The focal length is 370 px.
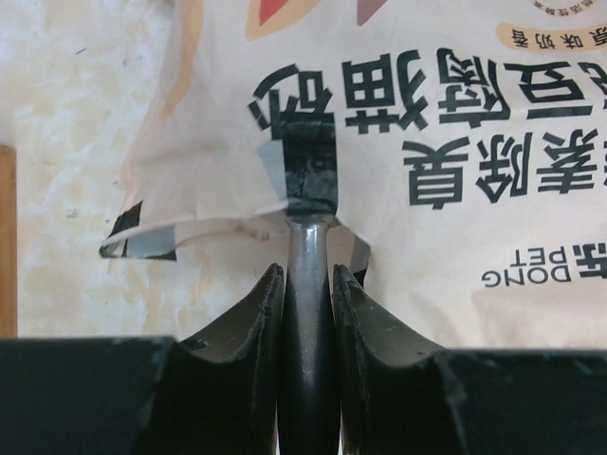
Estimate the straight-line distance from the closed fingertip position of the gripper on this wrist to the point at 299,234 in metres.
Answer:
0.025

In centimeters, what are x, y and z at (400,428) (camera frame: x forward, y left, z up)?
(5.4, -1.4, -3.0)

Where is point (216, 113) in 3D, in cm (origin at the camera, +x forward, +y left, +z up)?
(13.0, 3.2, 4.0)

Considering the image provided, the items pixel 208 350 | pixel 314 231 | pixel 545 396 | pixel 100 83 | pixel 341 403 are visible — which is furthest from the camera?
pixel 100 83

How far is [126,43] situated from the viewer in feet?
0.778

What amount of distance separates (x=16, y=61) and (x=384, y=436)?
0.308 m

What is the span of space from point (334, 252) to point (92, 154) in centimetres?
18.9

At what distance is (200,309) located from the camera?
23.6cm

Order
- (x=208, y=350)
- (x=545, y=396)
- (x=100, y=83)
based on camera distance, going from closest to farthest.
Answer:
(x=545, y=396)
(x=208, y=350)
(x=100, y=83)

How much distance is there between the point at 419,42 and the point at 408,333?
9.8 centimetres

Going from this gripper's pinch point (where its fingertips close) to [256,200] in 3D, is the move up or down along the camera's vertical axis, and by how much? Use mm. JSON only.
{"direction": "up", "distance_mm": 29}

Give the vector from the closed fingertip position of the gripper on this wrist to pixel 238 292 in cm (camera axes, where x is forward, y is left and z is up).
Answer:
(8.6, 4.5, -2.2)

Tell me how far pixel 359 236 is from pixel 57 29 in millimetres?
251

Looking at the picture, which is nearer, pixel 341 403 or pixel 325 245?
pixel 341 403

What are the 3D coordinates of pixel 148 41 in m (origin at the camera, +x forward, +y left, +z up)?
(0.236, 0.103, 0.120)

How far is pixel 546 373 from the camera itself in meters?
0.032

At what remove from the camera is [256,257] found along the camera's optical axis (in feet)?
0.767

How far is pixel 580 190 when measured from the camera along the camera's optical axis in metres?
0.135

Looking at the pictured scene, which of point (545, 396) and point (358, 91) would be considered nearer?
point (545, 396)

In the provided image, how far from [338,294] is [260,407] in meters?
0.049

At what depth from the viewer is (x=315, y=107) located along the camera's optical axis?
12.2 cm

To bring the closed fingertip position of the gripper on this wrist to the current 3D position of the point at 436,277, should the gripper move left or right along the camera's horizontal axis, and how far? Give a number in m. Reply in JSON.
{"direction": "right", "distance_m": 0.045}

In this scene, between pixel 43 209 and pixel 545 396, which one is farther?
pixel 43 209

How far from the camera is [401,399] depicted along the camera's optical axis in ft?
0.156

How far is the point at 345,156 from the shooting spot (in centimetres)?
12.2

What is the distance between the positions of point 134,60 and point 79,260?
13.5 cm

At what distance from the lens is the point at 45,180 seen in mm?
241
